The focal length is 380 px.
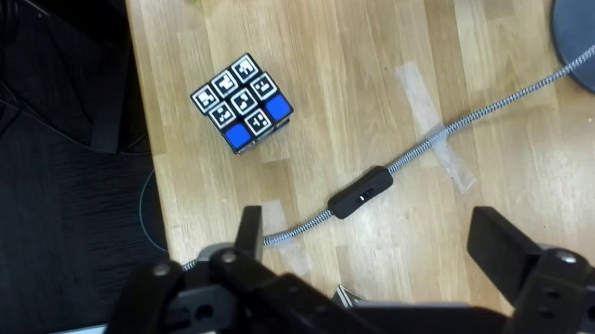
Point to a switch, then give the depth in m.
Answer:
[361, 191], 0.322 m

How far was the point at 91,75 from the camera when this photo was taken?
105.5 centimetres

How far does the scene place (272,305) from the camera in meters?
0.087

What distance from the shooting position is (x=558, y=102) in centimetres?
34.5

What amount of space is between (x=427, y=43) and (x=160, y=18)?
23.4cm

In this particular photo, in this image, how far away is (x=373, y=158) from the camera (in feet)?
1.118

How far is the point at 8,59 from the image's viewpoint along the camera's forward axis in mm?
1047

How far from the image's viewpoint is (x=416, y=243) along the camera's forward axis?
0.344 metres

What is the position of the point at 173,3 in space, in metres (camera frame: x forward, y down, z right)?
(0.330, -0.140, -0.106)

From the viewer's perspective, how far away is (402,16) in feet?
1.113

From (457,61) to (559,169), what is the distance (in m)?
0.135

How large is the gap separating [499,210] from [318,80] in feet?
0.660

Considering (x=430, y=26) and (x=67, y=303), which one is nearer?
(x=430, y=26)

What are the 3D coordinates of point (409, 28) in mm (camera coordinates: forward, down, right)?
(340, -123, 98)

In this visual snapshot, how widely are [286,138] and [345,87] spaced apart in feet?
0.228

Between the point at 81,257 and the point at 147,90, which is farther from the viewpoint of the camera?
the point at 81,257

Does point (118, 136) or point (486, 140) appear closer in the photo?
point (486, 140)

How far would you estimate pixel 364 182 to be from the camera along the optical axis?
32.3 cm
